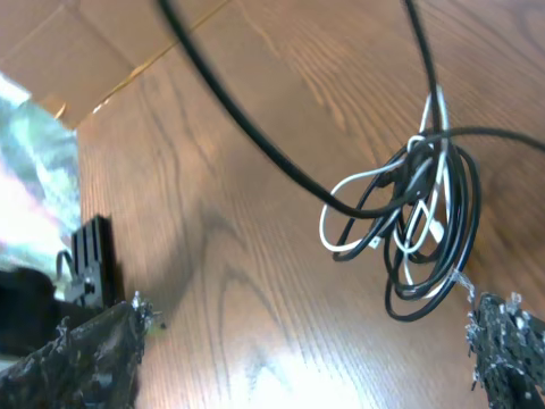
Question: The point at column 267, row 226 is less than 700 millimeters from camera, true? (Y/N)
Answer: Y

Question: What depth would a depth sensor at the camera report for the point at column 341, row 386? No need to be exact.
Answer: 327 millimeters

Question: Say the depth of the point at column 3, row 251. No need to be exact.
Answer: 1069 millimeters

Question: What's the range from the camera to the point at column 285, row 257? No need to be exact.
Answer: 421 millimeters

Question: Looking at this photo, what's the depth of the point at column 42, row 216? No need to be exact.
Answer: 1029 millimeters

